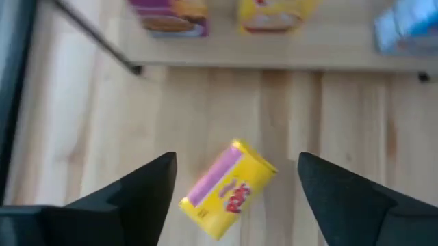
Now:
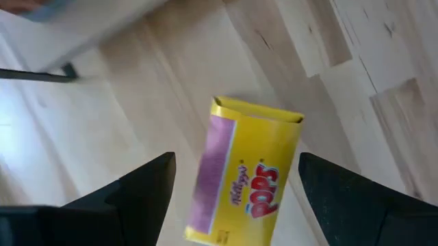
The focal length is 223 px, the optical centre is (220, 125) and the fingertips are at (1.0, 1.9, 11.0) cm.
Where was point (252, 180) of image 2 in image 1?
[235, 189]
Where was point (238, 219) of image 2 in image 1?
[216, 207]
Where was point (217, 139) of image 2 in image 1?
[229, 157]
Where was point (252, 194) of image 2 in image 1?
[231, 196]
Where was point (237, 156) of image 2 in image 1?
[235, 172]
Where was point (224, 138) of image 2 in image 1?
[233, 159]
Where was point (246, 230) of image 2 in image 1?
[217, 216]
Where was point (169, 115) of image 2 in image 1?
[186, 130]
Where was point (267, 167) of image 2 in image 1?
[247, 186]
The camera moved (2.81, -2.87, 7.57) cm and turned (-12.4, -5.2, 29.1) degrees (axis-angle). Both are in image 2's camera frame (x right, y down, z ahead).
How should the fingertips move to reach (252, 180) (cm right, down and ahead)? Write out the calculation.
Match in image 1: (235, 189)
Lens distortion: small
Without the rotation = (235, 189) rotated by (12.4, 5.2, -29.1) degrees = (271, 122)
Disparity in y = 122 − 180 = -58 px
Pixels from centre = 122 − 125 = -3 px
Depth = (focal length × move down − pixels from centre × move ahead) / disparity = (223 × (-2.87) − (-3) × 7.57) / (-58) = (-640.01 − (-22.71)) / (-58) = -617.3 / (-58) = 10.6 cm
Right of the camera = (x − centre x) × depth / focal length = (252 − 220) × 10.6 / 223 = 1.5 cm
Down from the camera = (y − centre y) × depth / focal length = (180 − 125) × 10.6 / 223 = 2.6 cm
Offset = (right, down, depth) − fingertips = (1.5, 2.6, 10.6) − (1.0, 1.9, 11.0) = (0.5, 0.7, -0.4) cm
Would closing now pinch that exact spot? yes
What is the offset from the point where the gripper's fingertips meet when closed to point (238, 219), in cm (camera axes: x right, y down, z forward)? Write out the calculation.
Match in image 1: (216, 207)
Lens distortion: small
Without the rotation = (216, 207) rotated by (12.4, 5.2, -29.1) degrees = (262, 145)
Disparity in y = 145 − 219 = -74 px
Pixels from centre = 145 − 125 = 20 px
Depth = (focal length × move down − pixels from centre × move ahead) / disparity = (223 × (-2.87) − 20 × 7.57) / (-74) = (-640.01 − 151.4) / (-74) = -791.41 / (-74) = 10.7 cm
Right of the camera = (x − centre x) × depth / focal length = (238 − 220) × 10.7 / 223 = 0.9 cm
Down from the camera = (y − centre y) × depth / focal length = (219 − 125) × 10.7 / 223 = 4.5 cm
Offset = (right, down, depth) − fingertips = (0.9, 4.5, 10.7) − (1.0, 1.9, 11.0) = (-0.1, 2.6, -0.3) cm
Would closing now pinch that exact spot? no
